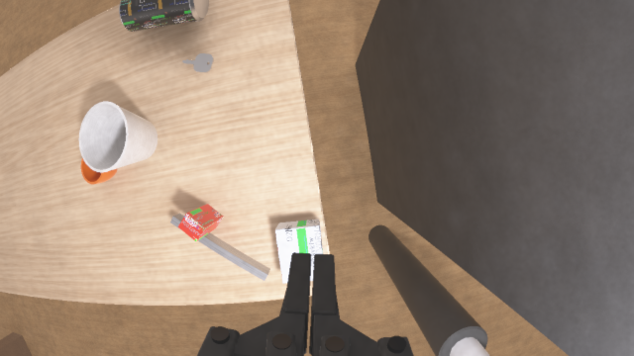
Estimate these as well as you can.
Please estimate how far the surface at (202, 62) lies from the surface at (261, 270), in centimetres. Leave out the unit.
29
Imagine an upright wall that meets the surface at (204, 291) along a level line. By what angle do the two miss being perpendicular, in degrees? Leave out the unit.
0
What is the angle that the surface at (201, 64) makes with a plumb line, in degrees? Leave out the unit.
90
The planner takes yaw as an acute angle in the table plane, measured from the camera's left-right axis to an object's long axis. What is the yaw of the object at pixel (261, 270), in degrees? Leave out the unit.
30
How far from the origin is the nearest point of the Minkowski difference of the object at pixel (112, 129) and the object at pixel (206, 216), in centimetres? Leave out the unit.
10
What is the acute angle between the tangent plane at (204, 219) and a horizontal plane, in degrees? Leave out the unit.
90
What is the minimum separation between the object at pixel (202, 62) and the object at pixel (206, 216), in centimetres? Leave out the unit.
18
